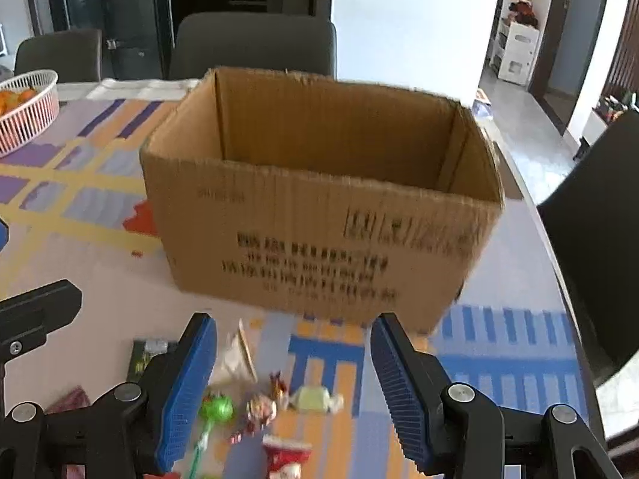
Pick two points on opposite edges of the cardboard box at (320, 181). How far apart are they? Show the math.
Real size ≈ 20.5 cm
Edge pixels: (300, 314), (336, 81)
Size in pixels = √((336 − 300)² + (314 − 81)²) = 236 px
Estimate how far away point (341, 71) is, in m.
1.360
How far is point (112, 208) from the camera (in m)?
0.408
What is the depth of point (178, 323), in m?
0.303
